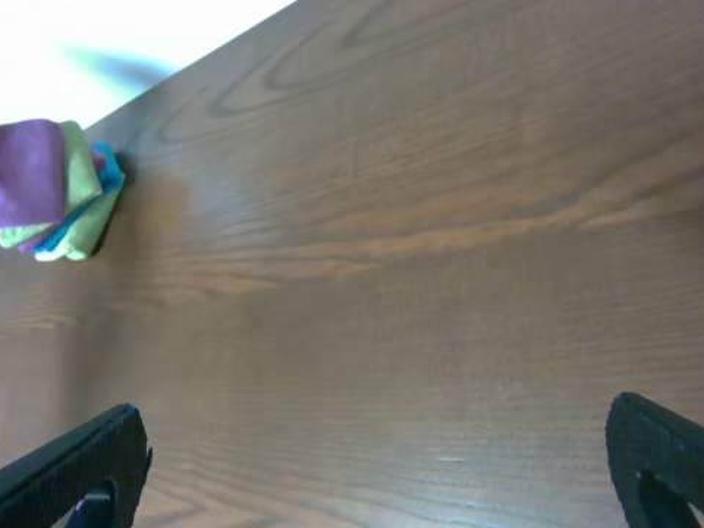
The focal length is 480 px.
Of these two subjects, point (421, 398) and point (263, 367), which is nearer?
point (421, 398)

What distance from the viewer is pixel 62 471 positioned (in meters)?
0.07

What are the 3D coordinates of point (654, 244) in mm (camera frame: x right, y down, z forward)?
(165, -11, 253)

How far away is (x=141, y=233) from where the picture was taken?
58.3 cm

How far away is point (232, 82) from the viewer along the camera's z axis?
57.1cm

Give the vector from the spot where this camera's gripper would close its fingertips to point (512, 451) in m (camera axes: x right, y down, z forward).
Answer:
(0.088, 0.070, 0.169)

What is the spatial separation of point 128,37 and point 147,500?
0.58m

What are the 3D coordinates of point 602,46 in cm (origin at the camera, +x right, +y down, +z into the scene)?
(16.5, -14.4, 30.6)

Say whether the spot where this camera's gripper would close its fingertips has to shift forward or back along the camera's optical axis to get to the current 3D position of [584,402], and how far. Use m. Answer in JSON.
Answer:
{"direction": "forward", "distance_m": 0.155}

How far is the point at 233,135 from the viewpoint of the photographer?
53.3 cm

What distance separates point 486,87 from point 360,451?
276 millimetres

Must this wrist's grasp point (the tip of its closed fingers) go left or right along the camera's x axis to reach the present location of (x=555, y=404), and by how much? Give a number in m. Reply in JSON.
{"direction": "right", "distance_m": 0.109}

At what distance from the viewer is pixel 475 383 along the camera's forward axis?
0.29 meters

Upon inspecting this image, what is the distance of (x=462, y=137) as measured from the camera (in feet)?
1.15

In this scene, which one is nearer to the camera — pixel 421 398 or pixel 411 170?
pixel 421 398

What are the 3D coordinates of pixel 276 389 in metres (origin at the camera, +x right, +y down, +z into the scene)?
(-0.060, 0.100, 0.380)

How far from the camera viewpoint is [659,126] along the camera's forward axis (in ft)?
0.89

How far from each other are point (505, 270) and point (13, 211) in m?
0.57

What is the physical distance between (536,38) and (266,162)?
26.9 centimetres

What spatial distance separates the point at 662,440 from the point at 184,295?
47.2cm

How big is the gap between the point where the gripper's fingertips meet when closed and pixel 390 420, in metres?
0.23

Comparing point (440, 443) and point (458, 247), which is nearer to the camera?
point (440, 443)

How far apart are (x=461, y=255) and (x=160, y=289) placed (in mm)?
347

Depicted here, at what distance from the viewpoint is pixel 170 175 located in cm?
58.8

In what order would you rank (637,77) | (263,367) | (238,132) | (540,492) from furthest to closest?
(238,132) > (263,367) > (637,77) > (540,492)

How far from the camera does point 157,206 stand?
0.58 m

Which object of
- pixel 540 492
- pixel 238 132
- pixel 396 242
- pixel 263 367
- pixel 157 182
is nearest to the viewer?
pixel 540 492
